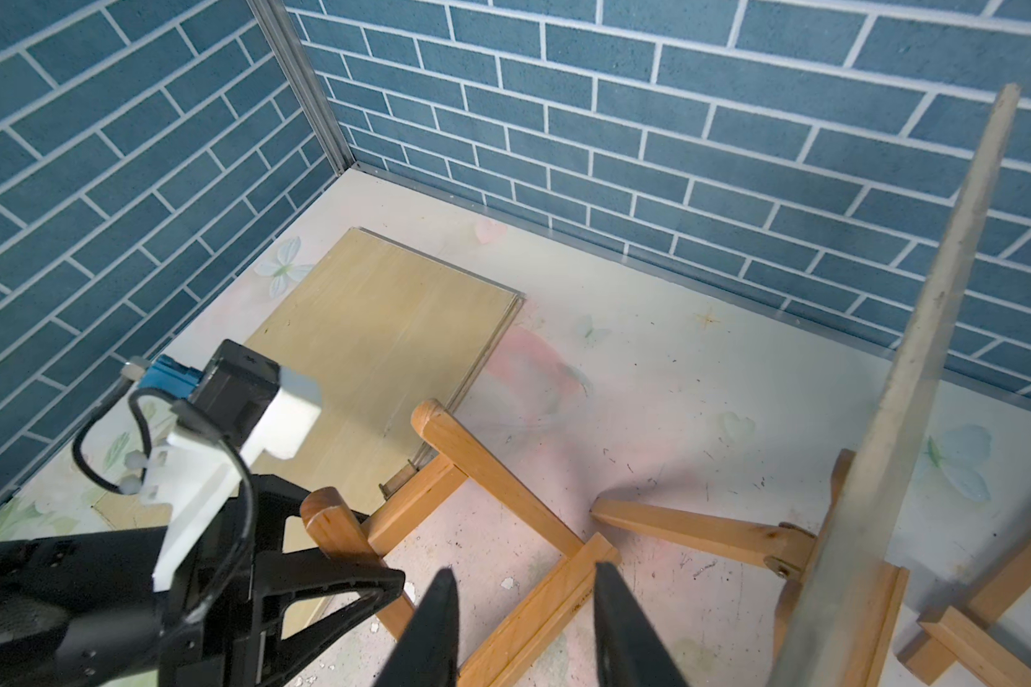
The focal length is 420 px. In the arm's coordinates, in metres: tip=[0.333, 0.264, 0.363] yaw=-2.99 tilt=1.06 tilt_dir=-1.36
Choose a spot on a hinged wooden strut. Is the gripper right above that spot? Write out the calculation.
Hinged wooden strut: pixel (686, 530)
Where the gripper would land: (553, 628)
Offset right in the picture ≈ 0.103 m
Offset up in the picture ≈ 0.055 m
Picture right, in the arm's axes = (cos(yaw), sin(yaw)) = (cos(-2.99), sin(-2.99)) = (-0.989, -0.151)
Picture up, in the arm's axes = (-sin(yaw), cos(yaw)) = (0.151, -0.989)
Move = offset right × picture right + offset up × picture up = 0.103 × (-0.989, -0.151) + 0.055 × (0.151, -0.989) = (-0.094, -0.070) m
Target = tip + move = (0.333, 0.264) + (-0.094, -0.070) = (0.239, 0.194) m
Length of the move = √((-0.094)² + (-0.070)²) = 0.117 m
Lined up (within 0.02 m)? 0.117 ≥ 0.02, so no
